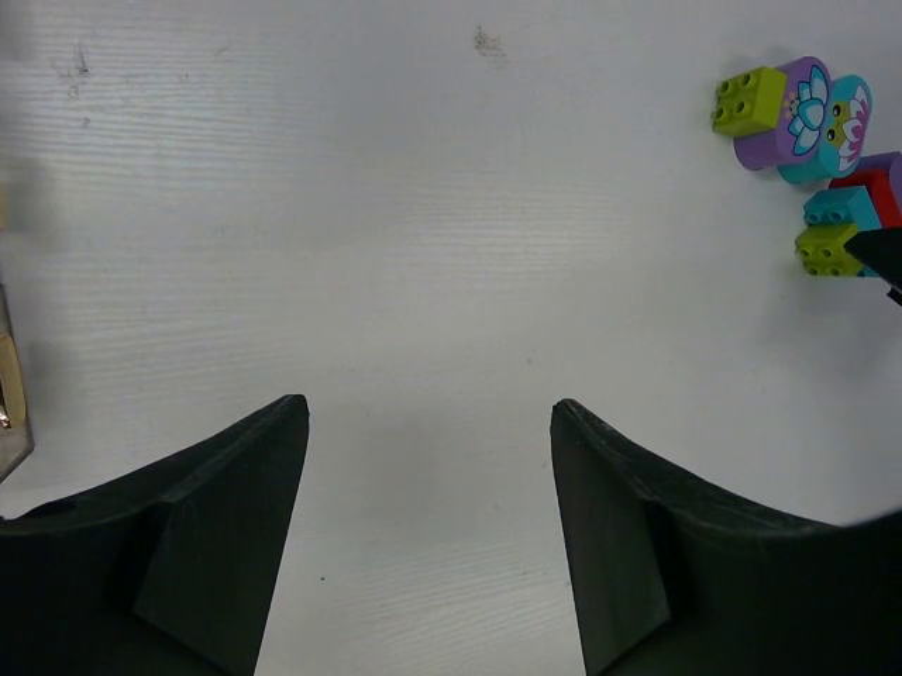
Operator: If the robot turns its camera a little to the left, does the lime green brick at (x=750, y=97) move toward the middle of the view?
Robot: No
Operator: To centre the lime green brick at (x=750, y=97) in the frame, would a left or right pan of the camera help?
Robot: Right
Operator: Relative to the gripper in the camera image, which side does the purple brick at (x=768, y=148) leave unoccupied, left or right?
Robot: Left
